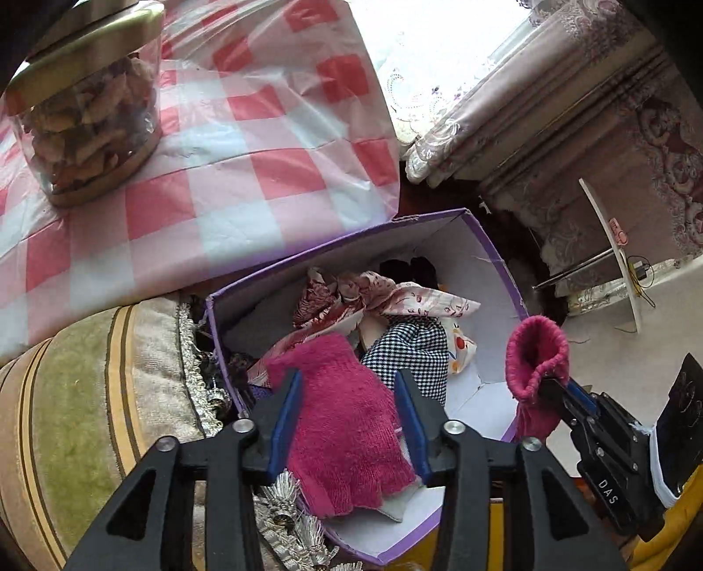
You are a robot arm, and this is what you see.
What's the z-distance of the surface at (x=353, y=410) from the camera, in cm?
About 18.6 centimeters from the camera.
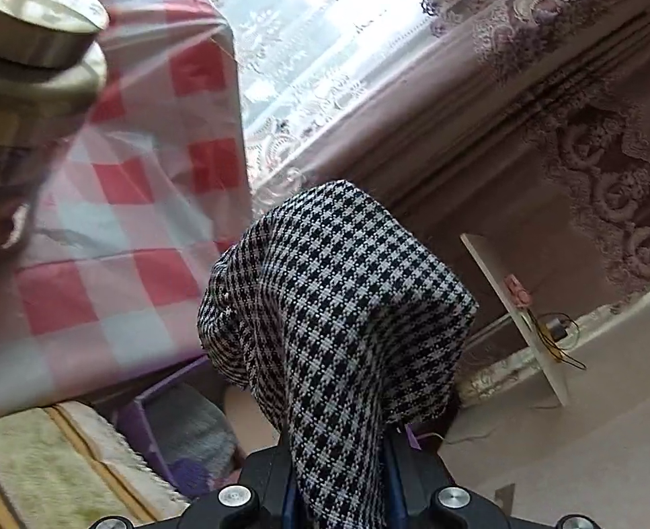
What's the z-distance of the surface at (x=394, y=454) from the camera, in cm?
About 8.8 centimeters from the camera.
